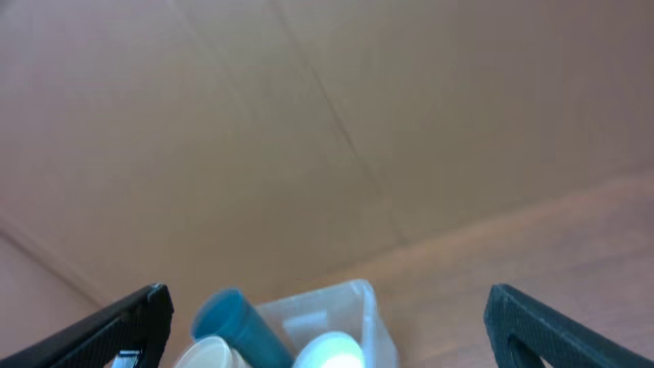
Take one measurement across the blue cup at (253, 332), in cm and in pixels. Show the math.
True span ≈ 14.9 cm
Edges: (201, 307), (284, 347)
Span in pixels = sqrt((284 - 201)^2 + (347 - 307)^2) = 92 px
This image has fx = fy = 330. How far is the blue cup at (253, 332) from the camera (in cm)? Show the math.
Depth = focal length * true span / span in pixels = 330 * 14.9 / 92 = 53.4 cm
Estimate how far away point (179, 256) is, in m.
0.812
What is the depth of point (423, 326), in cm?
54.3
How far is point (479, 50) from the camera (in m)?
0.510
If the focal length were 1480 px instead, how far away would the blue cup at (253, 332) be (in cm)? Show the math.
Depth = focal length * true span / span in pixels = 1480 * 14.9 / 92 = 239.7 cm
